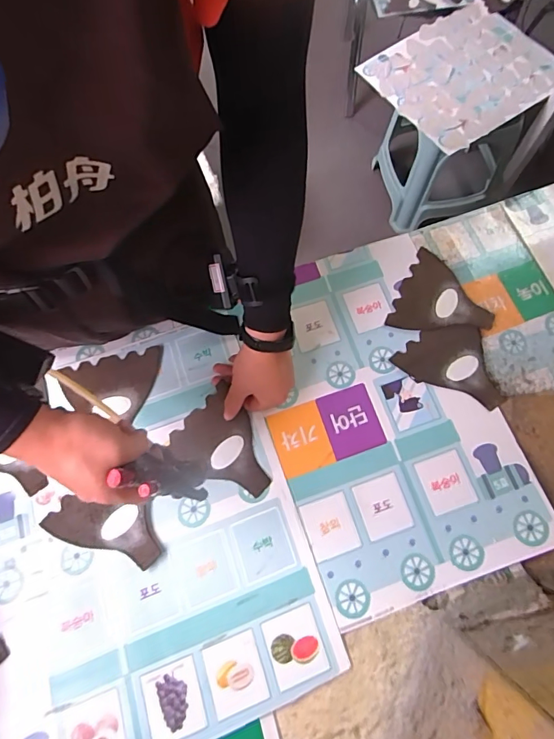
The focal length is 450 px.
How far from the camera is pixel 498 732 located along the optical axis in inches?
13.56

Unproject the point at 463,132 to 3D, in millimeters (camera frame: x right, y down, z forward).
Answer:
(485, -616, 1078)

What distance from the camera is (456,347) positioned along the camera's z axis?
61.4cm

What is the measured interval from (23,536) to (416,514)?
1.570ft

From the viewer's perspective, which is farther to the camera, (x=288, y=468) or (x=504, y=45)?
(x=504, y=45)

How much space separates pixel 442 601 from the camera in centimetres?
53.8

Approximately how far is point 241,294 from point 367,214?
129.6cm

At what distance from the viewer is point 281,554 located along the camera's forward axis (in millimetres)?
554

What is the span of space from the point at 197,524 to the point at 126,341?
26.1cm

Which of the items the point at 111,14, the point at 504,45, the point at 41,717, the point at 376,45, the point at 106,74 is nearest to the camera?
the point at 111,14

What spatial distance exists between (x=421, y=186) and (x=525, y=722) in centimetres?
130.2

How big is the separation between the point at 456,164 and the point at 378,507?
146.3 centimetres

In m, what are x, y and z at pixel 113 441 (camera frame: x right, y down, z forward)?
(-0.139, 0.059, 0.399)

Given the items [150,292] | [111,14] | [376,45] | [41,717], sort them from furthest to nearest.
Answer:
[376,45] → [41,717] → [150,292] → [111,14]

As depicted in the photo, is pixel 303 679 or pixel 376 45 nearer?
pixel 303 679

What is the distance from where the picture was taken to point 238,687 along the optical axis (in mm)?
516

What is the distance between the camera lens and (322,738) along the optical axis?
0.506 meters

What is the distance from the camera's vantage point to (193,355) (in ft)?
2.071

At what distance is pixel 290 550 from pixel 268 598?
55 mm

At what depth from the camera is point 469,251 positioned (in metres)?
0.674

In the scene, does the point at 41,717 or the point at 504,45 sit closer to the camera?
the point at 41,717

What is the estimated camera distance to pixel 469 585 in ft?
1.765

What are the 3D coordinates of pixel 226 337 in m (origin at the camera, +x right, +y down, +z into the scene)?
(-0.069, -0.048, 0.630)
